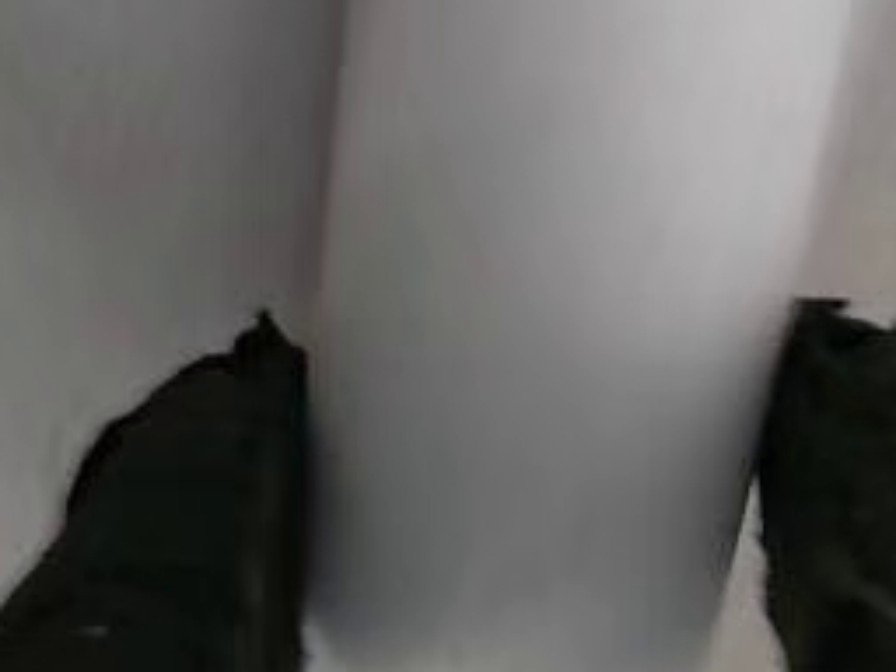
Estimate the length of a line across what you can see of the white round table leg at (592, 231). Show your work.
Actual size ≈ 2.9 cm
Edge pixels: (328, 203), (798, 253)
Size in pixels = √((798 - 328)² + (253 - 203)²) = 473 px
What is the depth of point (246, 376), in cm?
9.1
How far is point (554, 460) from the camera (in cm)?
8.5
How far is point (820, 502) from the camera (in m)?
0.08
